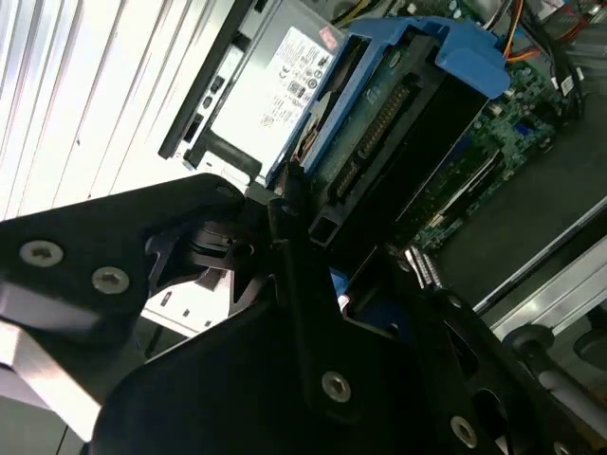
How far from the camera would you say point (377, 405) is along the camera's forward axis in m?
0.070

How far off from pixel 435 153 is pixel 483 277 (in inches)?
13.05

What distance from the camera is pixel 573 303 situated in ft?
1.932

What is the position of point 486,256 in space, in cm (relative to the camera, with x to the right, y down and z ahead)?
(20.5, 3.4, 41.6)

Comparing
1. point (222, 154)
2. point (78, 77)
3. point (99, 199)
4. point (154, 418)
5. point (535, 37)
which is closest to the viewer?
point (154, 418)

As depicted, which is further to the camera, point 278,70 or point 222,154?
point 222,154

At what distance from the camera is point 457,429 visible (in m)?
0.068

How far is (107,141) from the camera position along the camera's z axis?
0.484 m

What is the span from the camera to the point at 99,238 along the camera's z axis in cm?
7.5

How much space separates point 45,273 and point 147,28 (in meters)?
0.441

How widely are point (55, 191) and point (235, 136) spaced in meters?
0.360

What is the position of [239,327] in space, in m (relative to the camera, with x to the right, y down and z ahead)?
(-0.012, 0.020, 0.075)

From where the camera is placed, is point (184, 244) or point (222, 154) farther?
point (222, 154)

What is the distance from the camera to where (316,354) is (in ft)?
0.225

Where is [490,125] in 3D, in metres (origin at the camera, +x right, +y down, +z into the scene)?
(0.222, -0.118, 0.439)

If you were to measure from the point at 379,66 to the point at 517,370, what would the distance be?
10.9 cm

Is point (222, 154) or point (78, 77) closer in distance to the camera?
point (222, 154)

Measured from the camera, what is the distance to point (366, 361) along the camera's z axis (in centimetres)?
7.8

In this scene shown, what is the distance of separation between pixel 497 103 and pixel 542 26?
86mm

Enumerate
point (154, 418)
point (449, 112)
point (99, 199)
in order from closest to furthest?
point (154, 418) < point (99, 199) < point (449, 112)

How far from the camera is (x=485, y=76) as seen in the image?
0.099 meters

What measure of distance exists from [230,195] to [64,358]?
0.060m

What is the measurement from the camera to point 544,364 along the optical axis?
58.1cm
